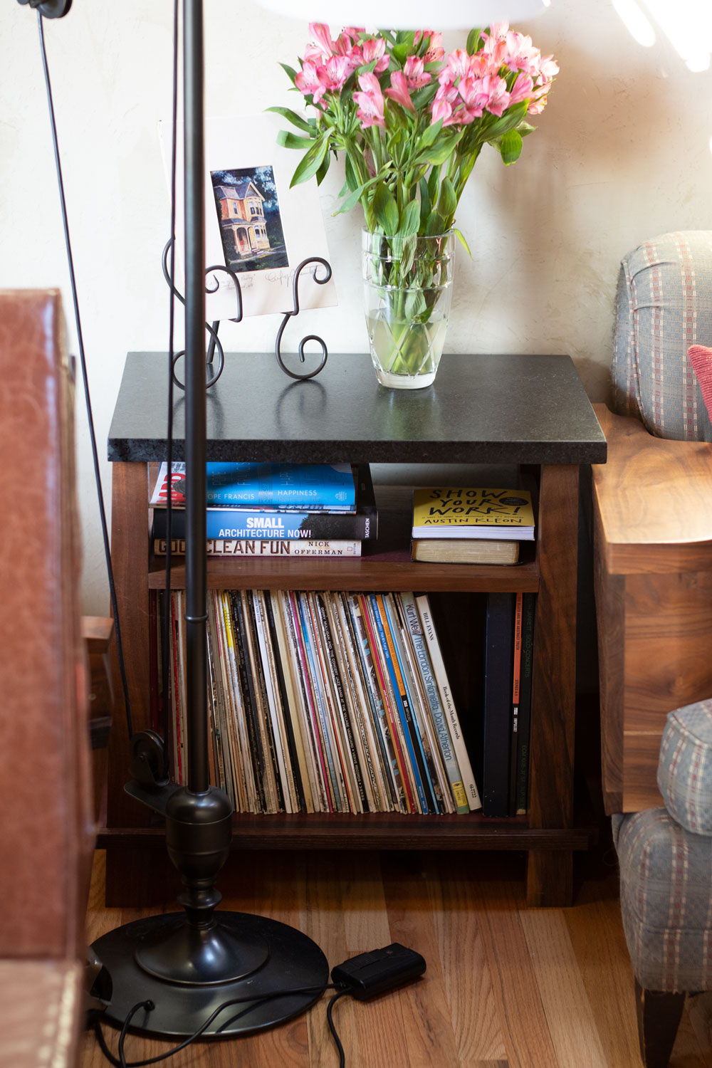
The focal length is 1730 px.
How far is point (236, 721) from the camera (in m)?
2.37
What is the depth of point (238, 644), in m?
2.34
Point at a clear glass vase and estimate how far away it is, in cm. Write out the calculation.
Location: (406, 305)
Endpoints: (404, 388), (411, 236)
Apparent size = sqrt((411 - 404)^2 + (388 - 236)^2) = 152 px
Real size: about 20.6 cm
Distance from the camera = focal length * real size / apparent size = 1730 * 20.6 / 152 = 234.5 cm
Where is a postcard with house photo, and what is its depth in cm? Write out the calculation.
Location: (255, 219)
Endpoints: (230, 119), (279, 311)
Apparent size = sqrt((279 - 230)^2 + (311 - 119)^2) = 198 px
Real size: about 27.8 cm
Distance from the camera = focal length * real size / apparent size = 1730 * 27.8 / 198 = 242.9 cm
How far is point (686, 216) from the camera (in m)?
2.56
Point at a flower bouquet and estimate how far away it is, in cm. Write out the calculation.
Location: (410, 160)
Endpoints: (391, 384), (423, 32)
Apparent size = sqrt((423 - 391)^2 + (384 - 32)^2) = 353 px
Real size: about 46.7 cm
Distance from the camera = focal length * real size / apparent size = 1730 * 46.7 / 353 = 228.9 cm
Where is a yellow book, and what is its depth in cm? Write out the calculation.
Location: (473, 514)
Endpoints: (413, 512), (532, 516)
Apparent size = sqrt((532 - 413)^2 + (516 - 512)^2) = 119 px
Real size: about 16.0 cm
Distance from the camera = focal length * real size / apparent size = 1730 * 16.0 / 119 = 232.6 cm
